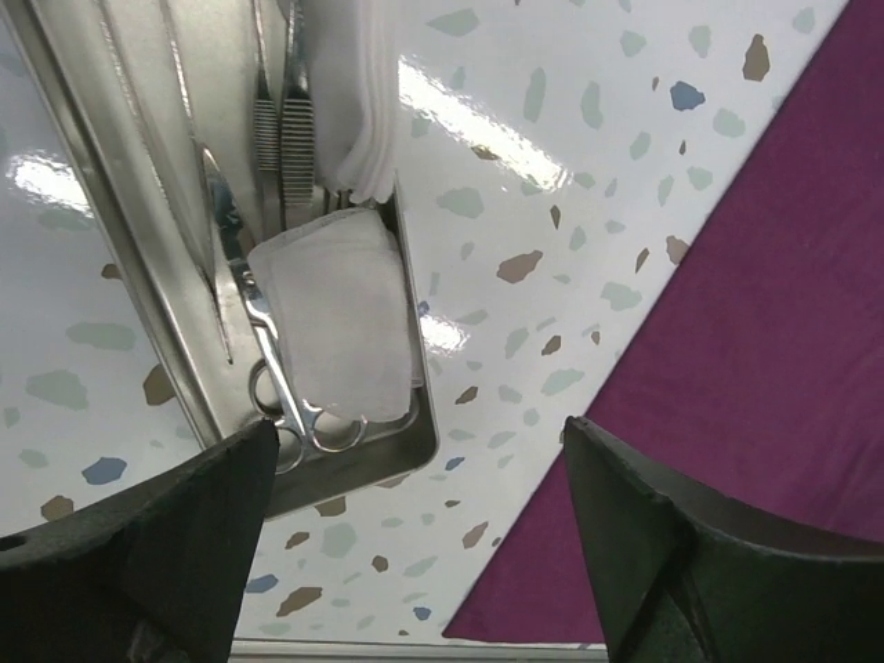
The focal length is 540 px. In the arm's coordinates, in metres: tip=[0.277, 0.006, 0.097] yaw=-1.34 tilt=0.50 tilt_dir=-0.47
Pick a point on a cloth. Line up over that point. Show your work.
Cloth: at (747, 386)
Spot straight below the gripper: (371, 330)
Gap right in the image ≈ 0.239 m
Gap up in the image ≈ -0.087 m
Image right, in the arm's axes = (cos(yaw), sin(yaw)) = (cos(-1.34), sin(-1.34)) = (0.229, -0.973)
Image up, in the arm's axes = (-sin(yaw), cos(yaw)) = (0.973, 0.229)
Move = gap right · image right + gap up · image up = 0.239 · (0.229, -0.973) + (-0.087) · (0.973, 0.229) = (-0.030, -0.252) m
Goal = tip + move = (0.277, 0.006) + (-0.030, -0.252) = (0.247, -0.246) m
Length of the move = √((-0.030)² + (-0.252)²) = 0.254 m
Lined up already (within 0.02 m)? 0.254 ≥ 0.02, so no
